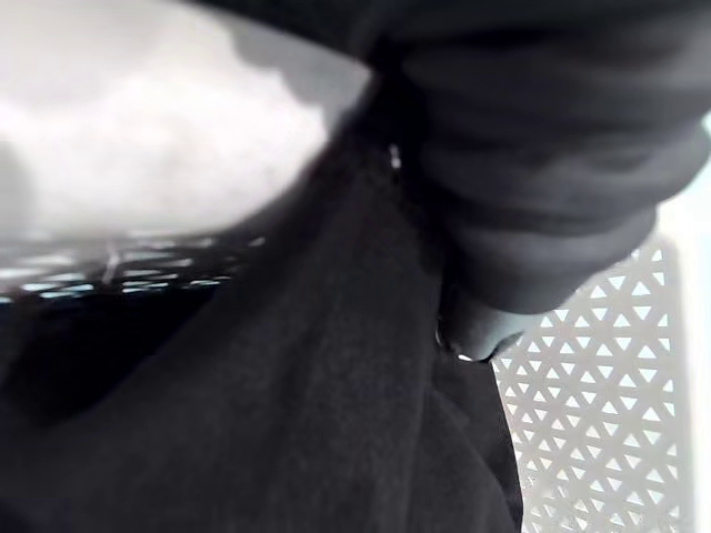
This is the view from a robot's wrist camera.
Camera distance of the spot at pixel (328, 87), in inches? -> 2.5 inches
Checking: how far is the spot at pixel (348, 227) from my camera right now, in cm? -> 6.8 centimeters
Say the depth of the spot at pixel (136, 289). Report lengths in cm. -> 7.8 centimeters
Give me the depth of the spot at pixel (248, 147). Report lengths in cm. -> 6.4 centimeters
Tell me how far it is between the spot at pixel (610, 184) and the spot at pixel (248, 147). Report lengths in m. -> 0.067 meters
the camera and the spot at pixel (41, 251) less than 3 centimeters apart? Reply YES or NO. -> NO
